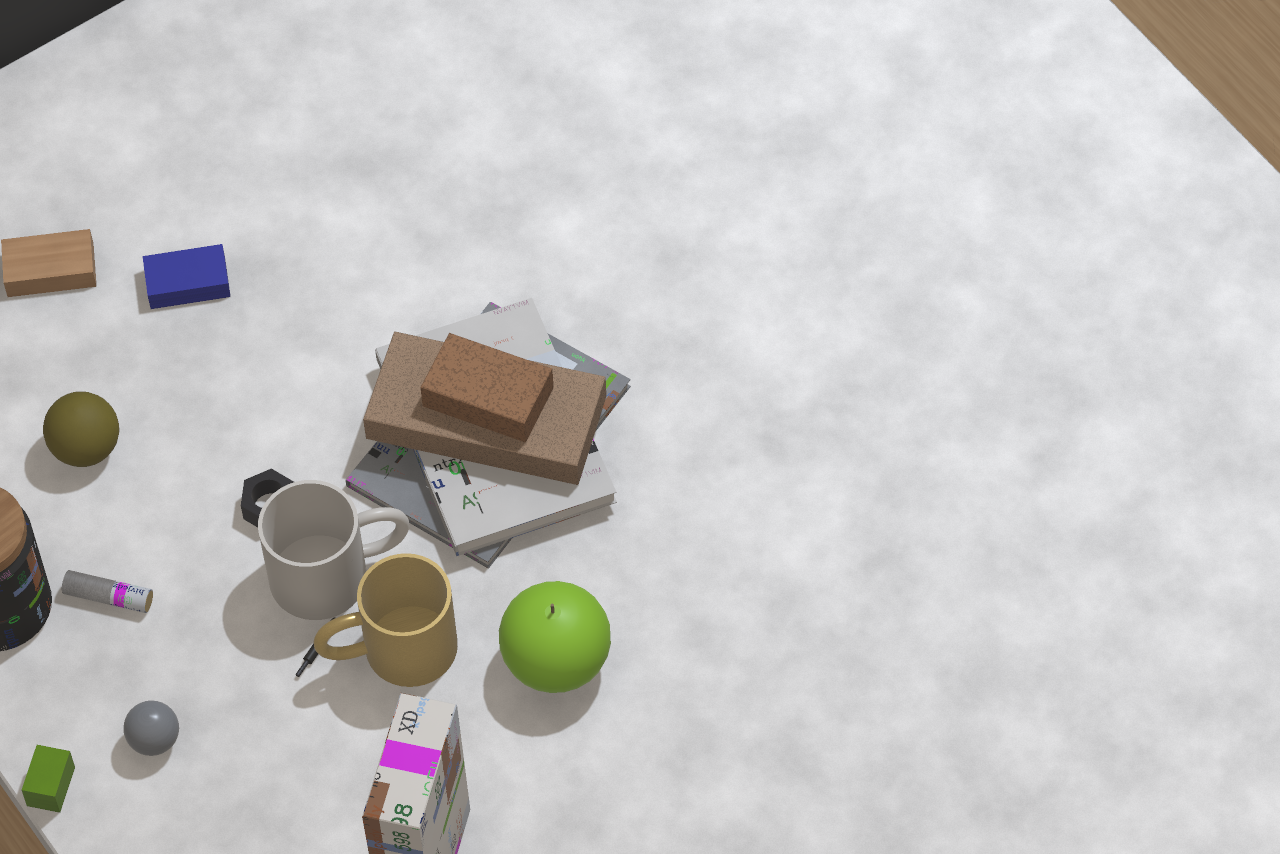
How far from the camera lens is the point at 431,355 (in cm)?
297.9

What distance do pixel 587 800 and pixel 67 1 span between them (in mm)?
819

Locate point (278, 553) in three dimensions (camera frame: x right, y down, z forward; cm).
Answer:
(-26.8, 9.4, 294.8)

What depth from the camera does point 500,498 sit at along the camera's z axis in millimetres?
2948

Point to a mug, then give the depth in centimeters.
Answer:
[400, 622], 292.0 centimeters

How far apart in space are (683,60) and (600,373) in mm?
309

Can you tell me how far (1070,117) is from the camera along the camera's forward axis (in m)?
3.150

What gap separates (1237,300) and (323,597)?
2.431 feet

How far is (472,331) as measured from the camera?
119.09 inches

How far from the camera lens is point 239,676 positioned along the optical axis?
9.528 ft

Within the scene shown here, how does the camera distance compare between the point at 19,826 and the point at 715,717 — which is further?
the point at 19,826

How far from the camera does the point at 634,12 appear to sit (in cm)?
321.3

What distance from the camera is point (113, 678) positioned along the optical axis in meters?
2.905

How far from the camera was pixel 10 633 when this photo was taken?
2.895 meters

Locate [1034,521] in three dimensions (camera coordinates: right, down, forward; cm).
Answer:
(29.3, 7.0, 295.9)

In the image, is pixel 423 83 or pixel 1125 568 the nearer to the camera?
pixel 1125 568

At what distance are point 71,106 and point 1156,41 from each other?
4.073 ft

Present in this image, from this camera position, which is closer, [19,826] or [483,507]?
[483,507]
